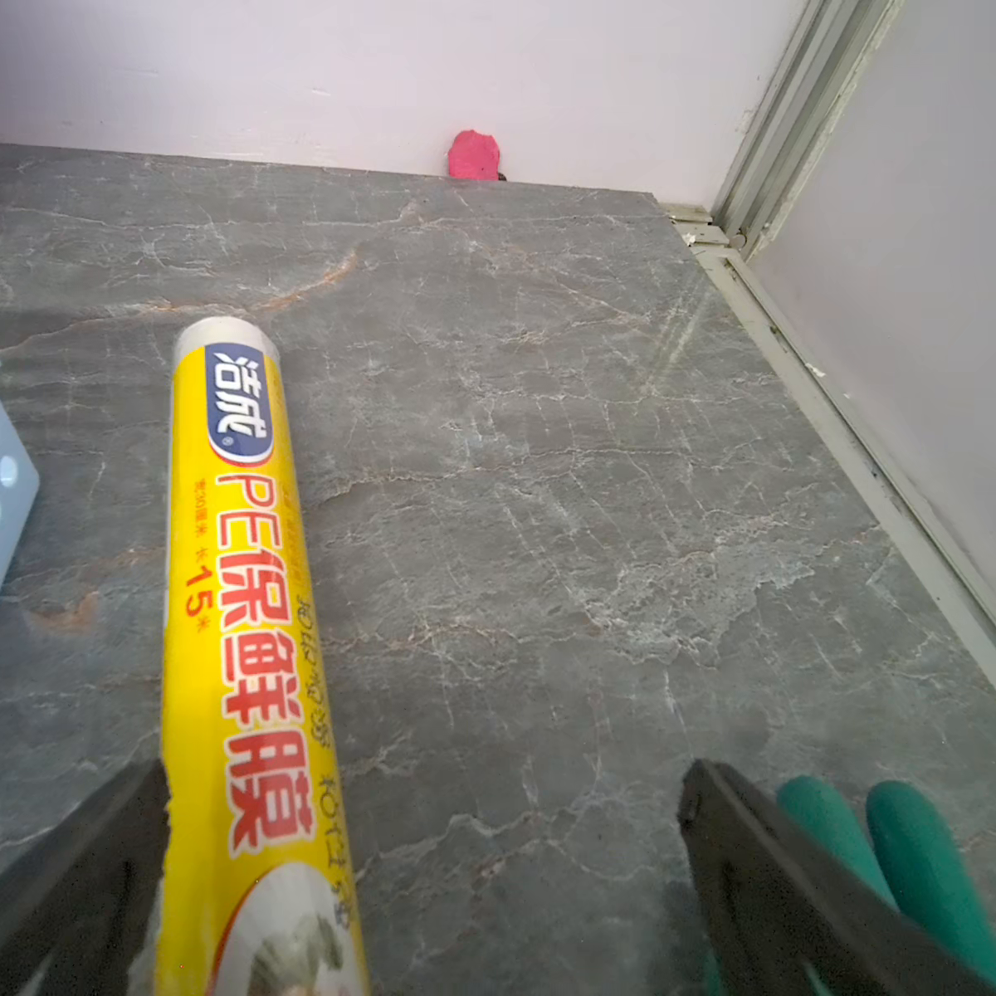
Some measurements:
the yellow plastic wrap roll at (x=259, y=931) side relative to gripper (left/right) = left
the yellow plastic wrap roll at (x=259, y=931) distance to camera = 9.9 centimetres
